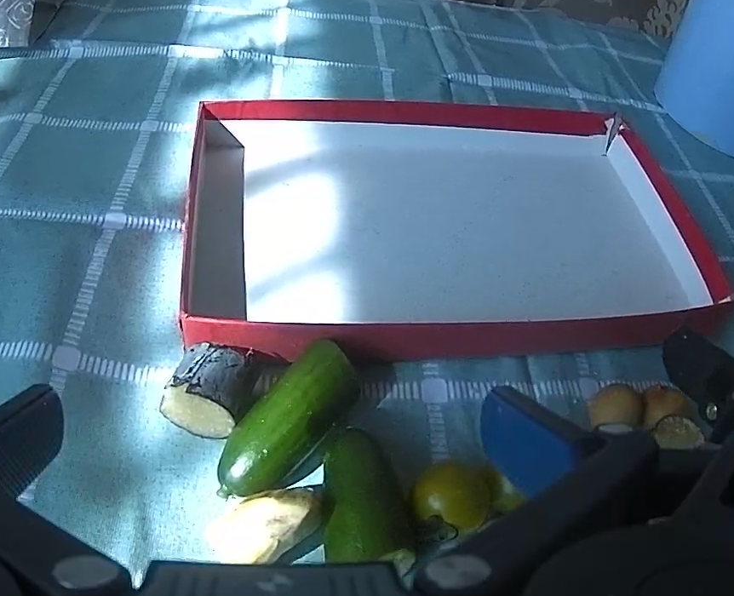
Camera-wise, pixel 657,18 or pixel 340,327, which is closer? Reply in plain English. Should be pixel 340,327.
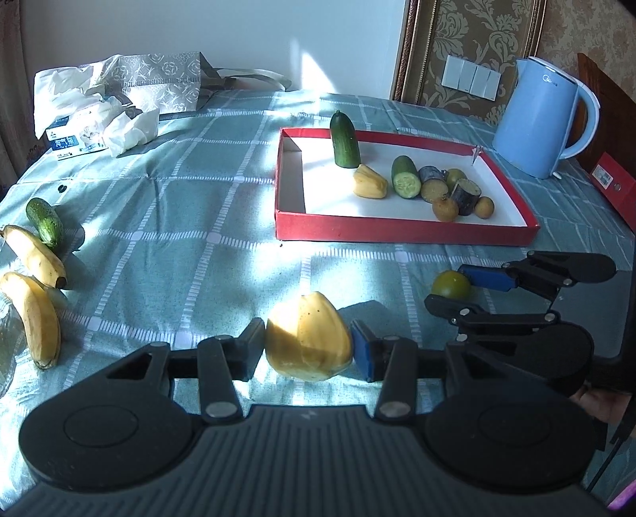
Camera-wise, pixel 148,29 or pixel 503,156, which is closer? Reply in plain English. Should be pixel 503,156.
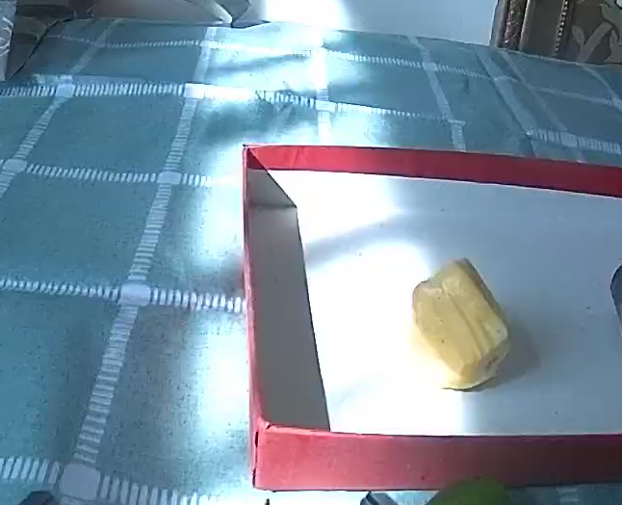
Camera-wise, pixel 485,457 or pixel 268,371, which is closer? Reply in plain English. Should be pixel 485,457.
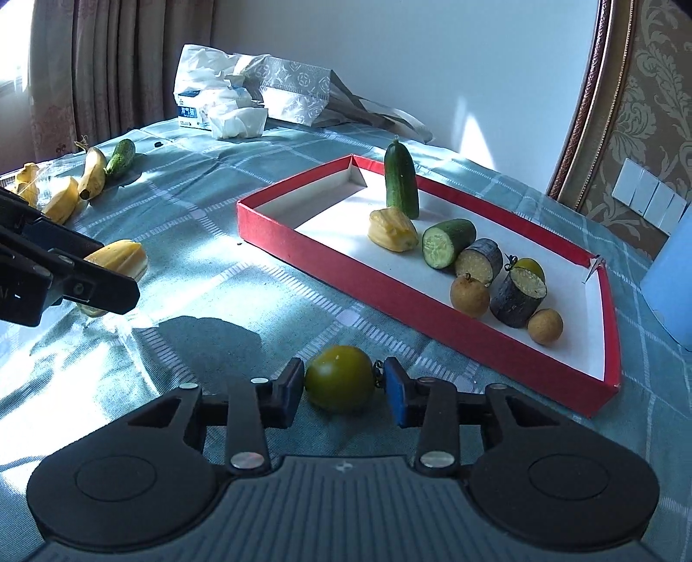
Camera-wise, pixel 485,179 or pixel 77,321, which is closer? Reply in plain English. Should be pixel 77,321.
